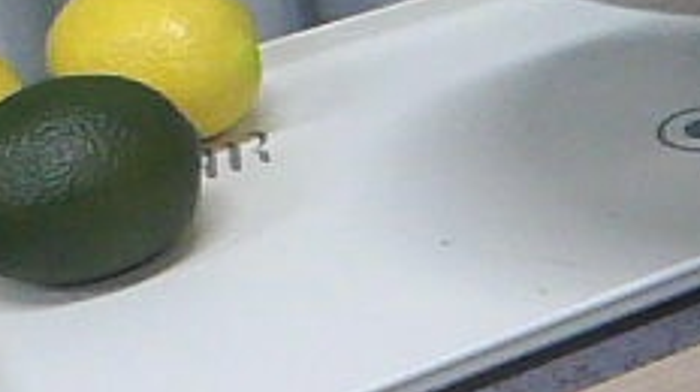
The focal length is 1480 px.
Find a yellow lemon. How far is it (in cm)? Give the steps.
Pixel: (173, 31)
Opposite edges: (68, 1), (260, 82)
Apparent size = sqrt((260 - 68)^2 + (82 - 1)^2) = 208 px
Actual size ≈ 7.5 cm
Distance from the camera = focal length * actual size / apparent size = 1480 * 7.5 / 208 = 53.4 cm
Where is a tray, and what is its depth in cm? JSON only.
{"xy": [487, 167], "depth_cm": 51.7}
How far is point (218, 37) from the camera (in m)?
0.53
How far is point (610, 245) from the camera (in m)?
0.46
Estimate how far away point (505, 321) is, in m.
0.43
